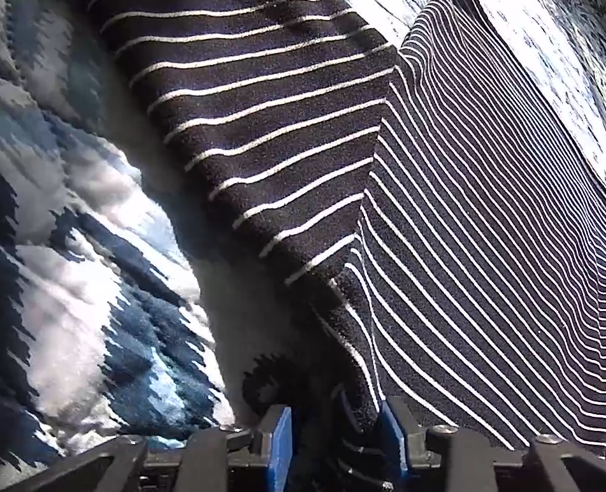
Query: For this image, determine the depth of the striped garment at pixel 490,244. (in m) Roughly is fine. Format: JSON
Result: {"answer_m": 0.24}
Query: Please report the distance between the lens and the point at 28,434. (in m) Roughly is fine. Format: JSON
Result: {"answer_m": 0.10}
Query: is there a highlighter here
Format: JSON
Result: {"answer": false}
